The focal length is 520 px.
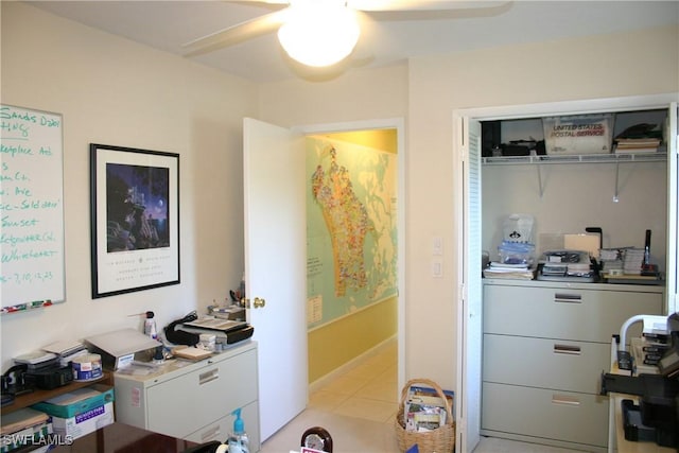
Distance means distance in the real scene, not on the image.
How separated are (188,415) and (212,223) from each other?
125 cm

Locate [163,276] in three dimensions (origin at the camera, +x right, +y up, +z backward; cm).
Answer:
(-102, -29, -304)

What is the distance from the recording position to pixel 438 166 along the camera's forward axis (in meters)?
3.26

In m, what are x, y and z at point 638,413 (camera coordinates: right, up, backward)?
(1.04, -0.65, -1.81)

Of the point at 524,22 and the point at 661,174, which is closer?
the point at 524,22

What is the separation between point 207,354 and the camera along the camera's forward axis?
9.13 feet

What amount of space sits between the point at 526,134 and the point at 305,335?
7.25 feet

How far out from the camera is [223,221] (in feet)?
11.5

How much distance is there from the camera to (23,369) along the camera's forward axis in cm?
225

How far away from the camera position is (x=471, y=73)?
3135mm

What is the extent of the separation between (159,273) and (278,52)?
1493 mm

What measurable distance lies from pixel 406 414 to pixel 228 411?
1.04m

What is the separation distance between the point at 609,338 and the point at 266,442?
2.24 metres

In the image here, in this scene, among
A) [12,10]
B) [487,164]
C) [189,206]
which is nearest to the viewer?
[12,10]

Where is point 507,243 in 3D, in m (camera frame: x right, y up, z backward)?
(1.22, -0.12, -3.78)

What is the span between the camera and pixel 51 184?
2.43 metres

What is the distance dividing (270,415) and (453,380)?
1.21m

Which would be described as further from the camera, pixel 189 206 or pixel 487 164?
pixel 487 164

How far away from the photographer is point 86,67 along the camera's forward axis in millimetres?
2625

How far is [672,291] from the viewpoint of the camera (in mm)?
2572

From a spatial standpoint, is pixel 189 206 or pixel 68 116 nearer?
pixel 68 116

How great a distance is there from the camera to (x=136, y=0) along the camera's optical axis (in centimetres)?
231

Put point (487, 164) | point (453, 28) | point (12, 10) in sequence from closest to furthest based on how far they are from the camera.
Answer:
point (12, 10)
point (453, 28)
point (487, 164)
